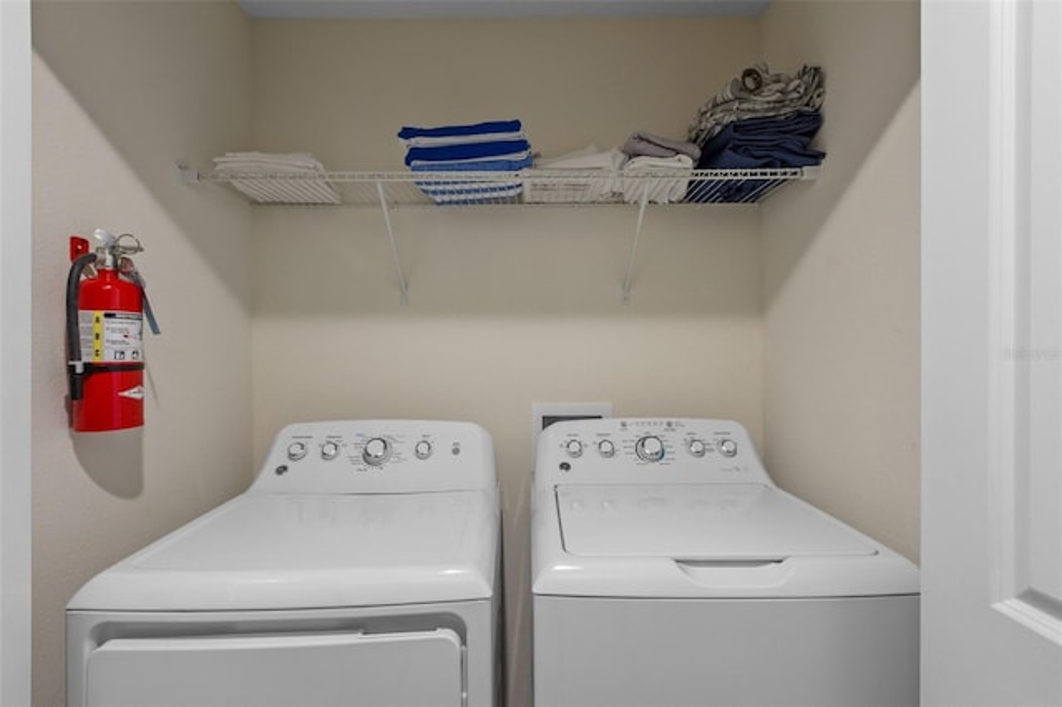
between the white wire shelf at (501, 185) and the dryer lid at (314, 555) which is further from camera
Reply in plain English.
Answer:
Of the white wire shelf at (501, 185) and the dryer lid at (314, 555), the one with the larger depth is the white wire shelf.
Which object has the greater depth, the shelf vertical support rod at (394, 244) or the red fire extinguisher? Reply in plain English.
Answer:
Of the two, the shelf vertical support rod at (394, 244) and the red fire extinguisher, the farther is the shelf vertical support rod.
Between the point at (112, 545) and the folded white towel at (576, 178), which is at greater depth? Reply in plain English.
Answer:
Of the two, the point at (112, 545) and the folded white towel at (576, 178), the farther is the folded white towel at (576, 178).
